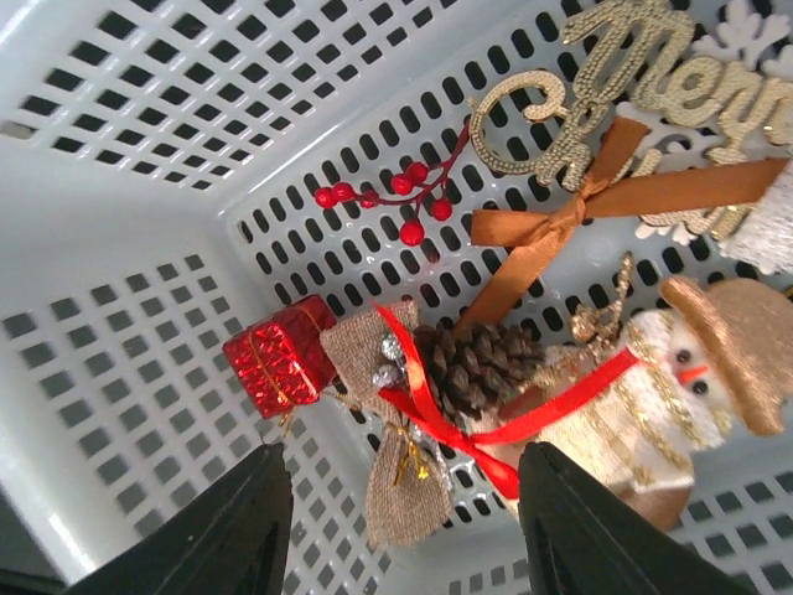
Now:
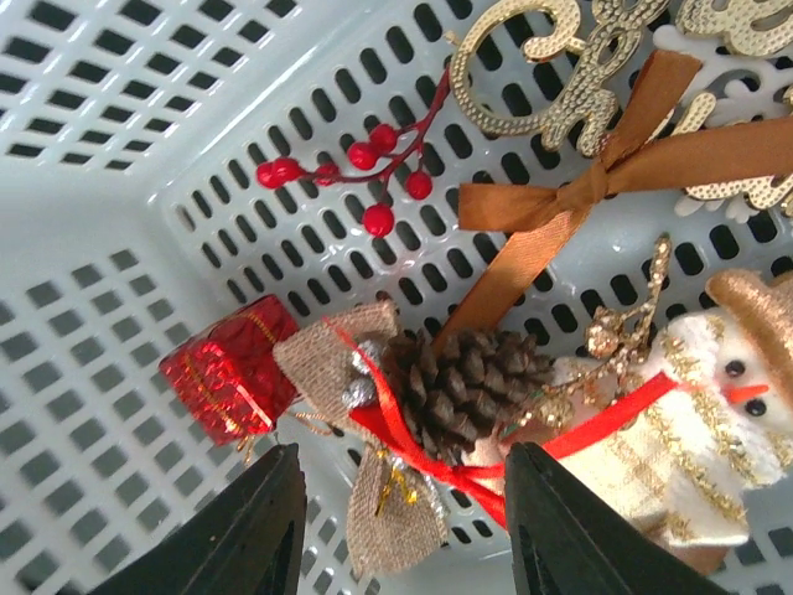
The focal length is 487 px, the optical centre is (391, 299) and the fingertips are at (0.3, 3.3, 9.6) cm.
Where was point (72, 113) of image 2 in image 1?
[186, 141]
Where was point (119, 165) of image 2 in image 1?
[202, 185]
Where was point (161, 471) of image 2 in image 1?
[220, 435]
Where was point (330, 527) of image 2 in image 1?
[350, 503]
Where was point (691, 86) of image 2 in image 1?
[643, 144]
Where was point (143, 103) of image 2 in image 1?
[235, 137]
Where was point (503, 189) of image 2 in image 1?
[507, 214]
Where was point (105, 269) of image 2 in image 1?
[181, 268]
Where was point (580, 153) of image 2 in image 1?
[565, 188]
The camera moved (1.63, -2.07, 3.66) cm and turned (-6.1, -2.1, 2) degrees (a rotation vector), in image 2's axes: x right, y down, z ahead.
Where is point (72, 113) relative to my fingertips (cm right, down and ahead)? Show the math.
Same point in image 1: (186, 141)
Lens distortion: small
With the camera's turn undone = (186, 141) rotated by (6.1, 2.1, -2) degrees = (193, 92)
Disparity in x = 193 − 72 = 121 px
Pixels from centre = 193 − 391 = -198 px
Depth = (focal length × move right − pixels from centre × move ahead) ÷ disparity = (487 × 1.63 − (-198) × 3.66) ÷ 121 = (793.81 − (-724.68)) ÷ 121 = 1518.49 ÷ 121 = 12.5 cm
Right of the camera ≈ -8.3 cm
Down from the camera ≈ -4.9 cm
From the fingertips = (right, down, depth) − fingertips = (-8.3, -4.9, 12.5) − (0.3, 3.3, 9.6) = (-8.6, -8.2, 2.9) cm
Between the fingers? no
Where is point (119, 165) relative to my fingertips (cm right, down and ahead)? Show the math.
Same point in image 1: (202, 185)
Lens distortion: small
With the camera's turn undone = (202, 185) rotated by (6.1, 2.1, -2) degrees = (212, 137)
Disparity in x = 212 − 119 = 93 px
Pixels from centre = 212 − 391 = -179 px
Depth = (focal length × move right − pixels from centre × move ahead) ÷ disparity = (487 × 1.63 − (-179) × 3.66) ÷ 93 = (793.81 − (-655.14)) ÷ 93 = 1448.95 ÷ 93 = 15.6 cm
Right of the camera = (x − centre x) × depth ÷ focal length = (119 − 391) × 15.6 ÷ 487 = -8.7 cm
Down from the camera = (y − centre y) × depth ÷ focal length = (165 − 299) × 15.6 ÷ 487 = -4.3 cm
From the fingertips = (right, down, depth) − fingertips = (-8.7, -4.3, 15.6) − (0.3, 3.3, 9.6) = (-9.0, -7.6, 6.0) cm
Between the fingers? no
